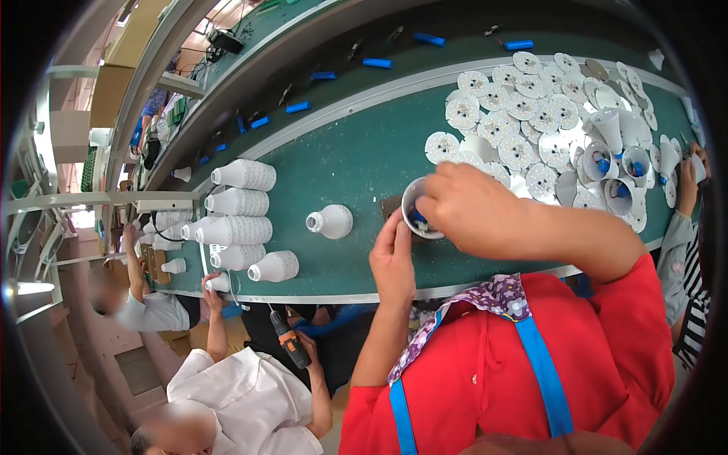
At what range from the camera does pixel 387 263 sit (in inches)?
11.31

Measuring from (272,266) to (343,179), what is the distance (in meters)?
0.229

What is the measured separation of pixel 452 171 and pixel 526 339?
172mm

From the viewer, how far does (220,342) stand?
26.52 inches

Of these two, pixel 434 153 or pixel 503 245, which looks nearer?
pixel 503 245

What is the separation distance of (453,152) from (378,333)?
0.311 m

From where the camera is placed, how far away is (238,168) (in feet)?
1.371

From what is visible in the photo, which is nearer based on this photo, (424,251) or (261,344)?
(424,251)

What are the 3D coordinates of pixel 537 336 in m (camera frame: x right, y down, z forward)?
(0.161, 0.092, 0.156)

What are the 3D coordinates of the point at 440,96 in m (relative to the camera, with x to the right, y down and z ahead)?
(0.141, -0.259, 0.354)

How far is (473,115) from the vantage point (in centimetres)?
32.7

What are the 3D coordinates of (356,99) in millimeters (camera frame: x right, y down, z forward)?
(-15, -286, 422)

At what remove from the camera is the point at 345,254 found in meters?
0.456

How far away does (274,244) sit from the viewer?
53.8 centimetres

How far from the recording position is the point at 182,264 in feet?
2.520

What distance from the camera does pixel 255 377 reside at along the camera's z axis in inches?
23.61

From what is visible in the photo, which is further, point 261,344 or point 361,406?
point 261,344

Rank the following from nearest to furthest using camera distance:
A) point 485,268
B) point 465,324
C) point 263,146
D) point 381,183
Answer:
point 465,324 → point 485,268 → point 381,183 → point 263,146

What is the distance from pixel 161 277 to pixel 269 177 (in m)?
1.035

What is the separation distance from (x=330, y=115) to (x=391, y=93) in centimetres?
13.9

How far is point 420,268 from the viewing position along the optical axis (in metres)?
0.392

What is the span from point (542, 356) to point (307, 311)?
3.267 feet

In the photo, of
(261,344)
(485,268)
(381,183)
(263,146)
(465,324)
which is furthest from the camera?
(261,344)
